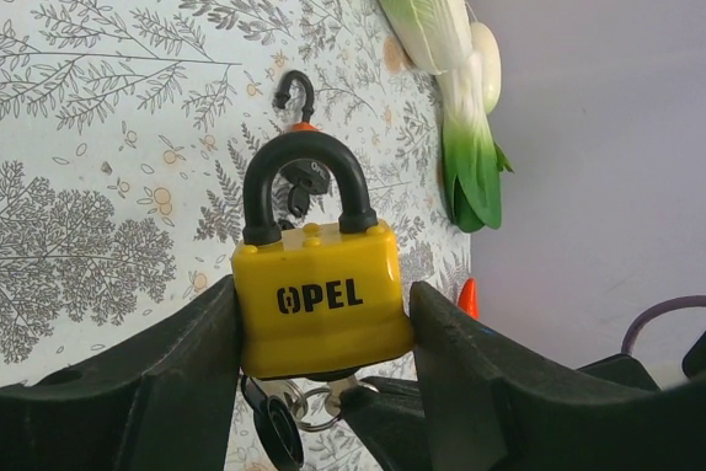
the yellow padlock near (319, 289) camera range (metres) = 0.12
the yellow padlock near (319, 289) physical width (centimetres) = 4
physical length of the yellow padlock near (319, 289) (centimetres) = 6
